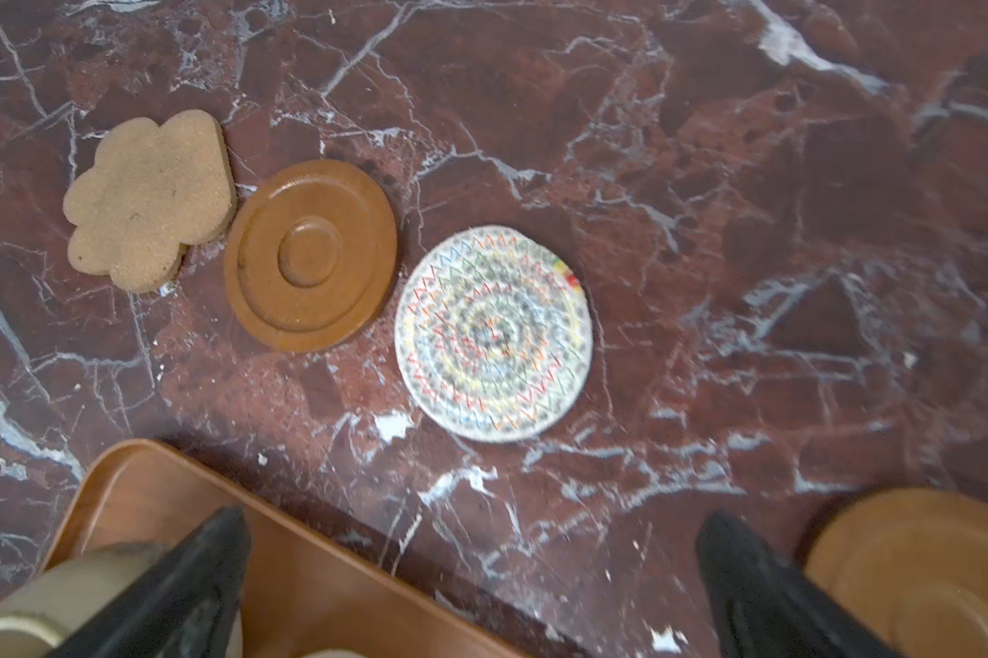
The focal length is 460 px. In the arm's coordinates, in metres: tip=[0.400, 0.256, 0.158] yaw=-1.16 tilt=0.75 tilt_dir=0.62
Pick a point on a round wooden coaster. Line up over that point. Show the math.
Round wooden coaster: pixel (935, 567)
Going straight down, the gripper lands at: (515, 452)
Gap right in the picture ≈ 0.173 m
Gap up in the picture ≈ -0.039 m
Picture right, in the arm's axes = (cos(yaw), sin(yaw)) = (cos(-1.16), sin(-1.16)) = (0.399, -0.917)
Picture up, in the arm's axes = (-sin(yaw), cos(yaw)) = (0.917, 0.399)
Move = gap right * picture right + gap up * picture up = 0.173 * (0.399, -0.917) + (-0.039) * (0.917, 0.399) = (0.033, -0.174) m
New position = tip + move = (0.400, 0.256) + (0.033, -0.174) = (0.433, 0.082) m
Distance to move = sqrt(0.033^2 + (-0.174)^2) = 0.177 m
Lined up to begin with (within 0.02 m)? 0.177 >= 0.02, so no
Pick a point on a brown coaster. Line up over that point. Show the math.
Brown coaster: pixel (314, 230)
Going straight down, the gripper lands at: (515, 452)
Gap right in the picture ≈ -0.118 m
Gap up in the picture ≈ 0.118 m
Picture right, in the arm's axes = (cos(yaw), sin(yaw)) = (cos(-1.16), sin(-1.16)) = (0.399, -0.917)
Picture up, in the arm's axes = (-sin(yaw), cos(yaw)) = (0.917, 0.399)
Move = gap right * picture right + gap up * picture up = -0.118 * (0.399, -0.917) + 0.118 * (0.917, 0.399) = (0.061, 0.155) m
New position = tip + move = (0.400, 0.256) + (0.061, 0.155) = (0.461, 0.411) m
Distance to move = sqrt(0.061^2 + 0.155^2) = 0.167 m
Lined up to begin with (within 0.02 m)? 0.167 >= 0.02, so no
